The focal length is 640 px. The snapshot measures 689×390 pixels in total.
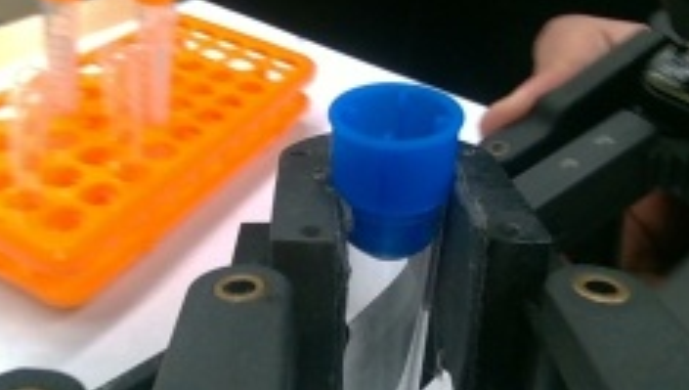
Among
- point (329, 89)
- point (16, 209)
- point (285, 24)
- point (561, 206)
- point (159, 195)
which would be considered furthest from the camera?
point (285, 24)

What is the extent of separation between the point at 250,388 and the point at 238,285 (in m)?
0.018

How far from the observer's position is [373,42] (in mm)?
1227

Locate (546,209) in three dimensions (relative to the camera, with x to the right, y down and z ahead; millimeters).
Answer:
(41, 3, 130)

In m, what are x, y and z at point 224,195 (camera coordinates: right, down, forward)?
(-0.073, 0.000, 0.381)

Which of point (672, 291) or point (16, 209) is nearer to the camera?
point (672, 291)

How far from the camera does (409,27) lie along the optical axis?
1169 millimetres

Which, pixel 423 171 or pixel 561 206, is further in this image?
pixel 561 206

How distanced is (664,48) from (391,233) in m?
0.096

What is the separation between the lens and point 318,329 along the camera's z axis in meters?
0.082

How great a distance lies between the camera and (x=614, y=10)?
3.129ft

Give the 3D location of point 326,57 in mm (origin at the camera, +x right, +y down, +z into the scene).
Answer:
(-16, -118, 543)

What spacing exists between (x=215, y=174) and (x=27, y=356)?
0.135m

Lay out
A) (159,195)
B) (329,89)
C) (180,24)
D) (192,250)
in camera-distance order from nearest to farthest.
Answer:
(159,195)
(192,250)
(180,24)
(329,89)

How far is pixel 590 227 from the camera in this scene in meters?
0.138

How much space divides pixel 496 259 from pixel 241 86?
1.099ft

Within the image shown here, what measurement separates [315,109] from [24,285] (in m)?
0.250

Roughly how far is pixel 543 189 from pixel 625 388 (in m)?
0.078

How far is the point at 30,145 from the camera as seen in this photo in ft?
0.842

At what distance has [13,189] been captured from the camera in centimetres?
28.2

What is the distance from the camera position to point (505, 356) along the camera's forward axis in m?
0.081

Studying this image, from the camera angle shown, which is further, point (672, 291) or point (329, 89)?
point (329, 89)

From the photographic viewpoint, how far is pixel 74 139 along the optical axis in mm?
326
